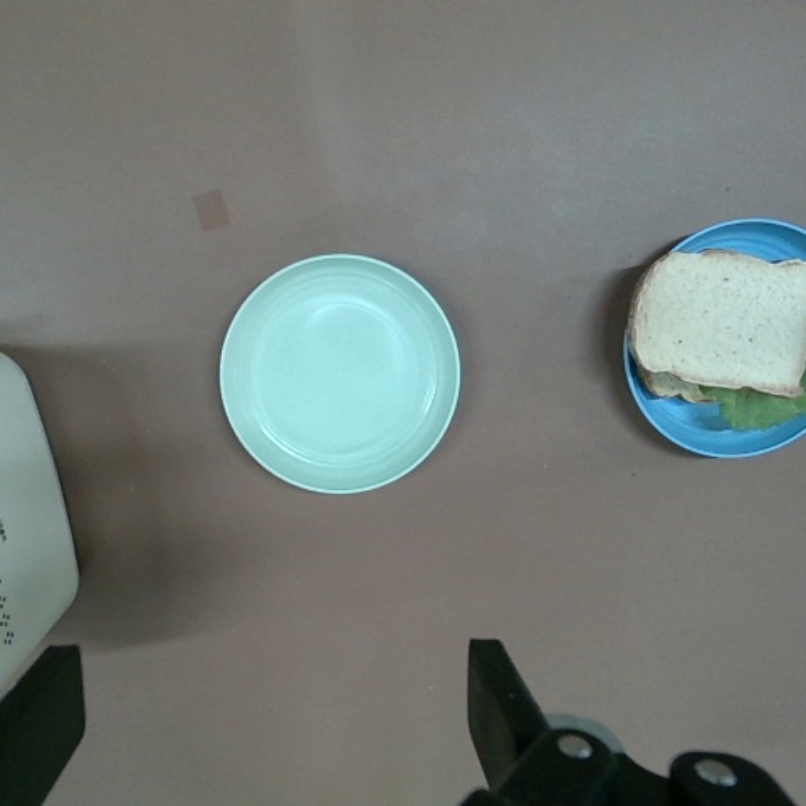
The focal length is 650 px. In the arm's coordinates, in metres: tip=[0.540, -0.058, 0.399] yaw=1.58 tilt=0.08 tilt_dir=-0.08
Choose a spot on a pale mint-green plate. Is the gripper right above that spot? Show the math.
Pale mint-green plate: at (340, 368)
Going straight down, the gripper lands at: (312, 403)
Offset right in the picture: about 0.024 m
Offset up in the picture: about 0.029 m
Picture right, in the arm's axes = (cos(yaw), sin(yaw)) = (cos(1.58), sin(1.58)) = (-0.009, 1.000)
Picture up, in the arm's axes = (-sin(yaw), cos(yaw)) = (-1.000, -0.009)
Move = offset right * picture right + offset up * picture up = 0.024 * (-0.009, 1.000) + 0.029 * (-1.000, -0.009) = (-0.029, 0.024) m
Goal = tip + move = (0.540, -0.058) + (-0.029, 0.024) = (0.511, -0.034) m
Length of the move = sqrt((-0.029)^2 + 0.024^2) = 0.038 m
Lined up (within 0.02 m)? 0.038 >= 0.02, so no
